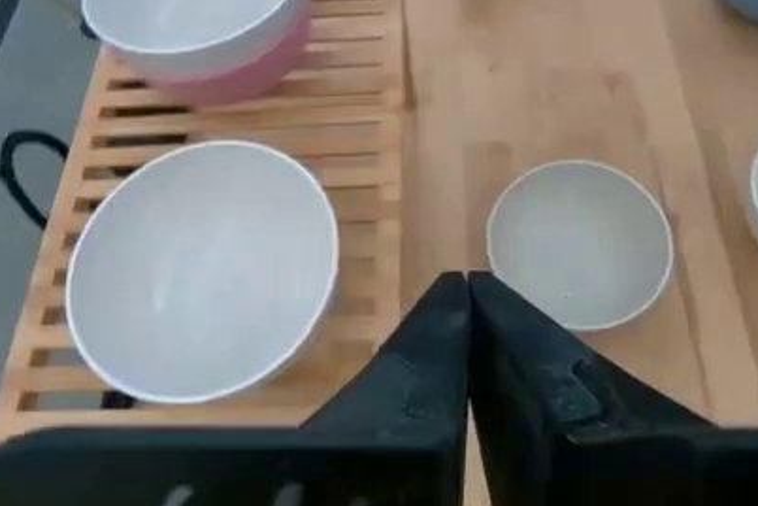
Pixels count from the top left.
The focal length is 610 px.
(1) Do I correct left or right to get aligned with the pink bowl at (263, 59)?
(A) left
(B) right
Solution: A
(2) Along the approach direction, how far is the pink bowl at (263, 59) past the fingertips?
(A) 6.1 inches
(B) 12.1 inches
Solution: B
